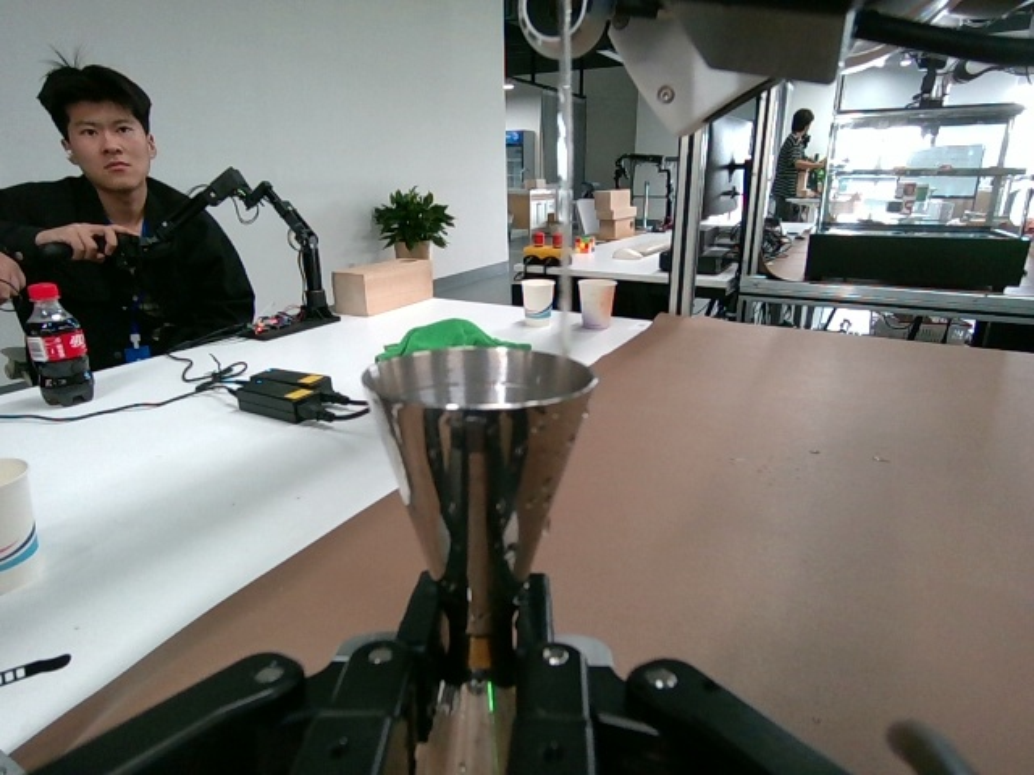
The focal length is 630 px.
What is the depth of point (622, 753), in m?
0.108
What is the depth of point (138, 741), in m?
0.093
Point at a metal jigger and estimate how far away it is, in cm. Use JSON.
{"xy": [479, 423], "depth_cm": 10.9}
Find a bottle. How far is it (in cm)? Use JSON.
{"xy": [55, 339], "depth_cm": 80.2}
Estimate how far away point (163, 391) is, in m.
0.885
